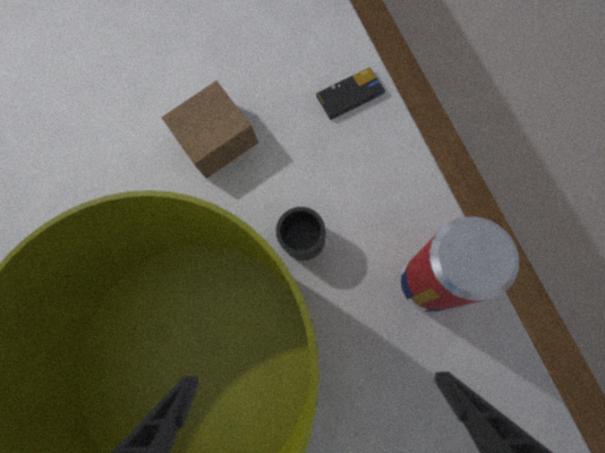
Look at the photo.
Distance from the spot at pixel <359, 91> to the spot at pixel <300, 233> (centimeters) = 16.4
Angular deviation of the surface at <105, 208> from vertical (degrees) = 1
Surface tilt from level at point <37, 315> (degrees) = 86
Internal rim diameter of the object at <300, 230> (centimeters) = 3.7
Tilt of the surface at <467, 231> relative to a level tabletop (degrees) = 0
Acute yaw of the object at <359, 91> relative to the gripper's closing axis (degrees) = 25
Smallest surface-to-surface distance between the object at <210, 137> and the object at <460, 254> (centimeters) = 19.5
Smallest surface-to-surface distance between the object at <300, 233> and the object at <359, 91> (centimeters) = 10.9
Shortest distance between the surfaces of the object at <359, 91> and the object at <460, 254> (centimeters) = 16.6
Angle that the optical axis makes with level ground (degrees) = 74
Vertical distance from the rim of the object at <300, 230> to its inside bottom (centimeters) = 3.2
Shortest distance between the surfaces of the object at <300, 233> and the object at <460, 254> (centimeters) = 7.6
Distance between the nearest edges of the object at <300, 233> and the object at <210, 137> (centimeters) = 9.1
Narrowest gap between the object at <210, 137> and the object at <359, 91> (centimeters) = 7.8
